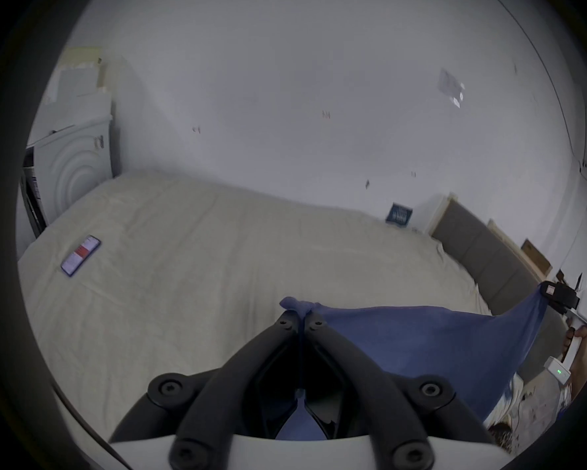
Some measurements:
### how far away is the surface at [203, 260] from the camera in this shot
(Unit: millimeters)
~480 mm

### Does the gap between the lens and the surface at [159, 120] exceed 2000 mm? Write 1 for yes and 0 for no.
0

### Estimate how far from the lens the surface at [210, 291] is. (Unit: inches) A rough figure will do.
~16 in

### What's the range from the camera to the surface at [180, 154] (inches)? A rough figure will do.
~34 in

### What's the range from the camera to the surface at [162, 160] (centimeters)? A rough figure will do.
~88 cm

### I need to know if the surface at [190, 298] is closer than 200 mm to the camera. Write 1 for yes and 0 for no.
0

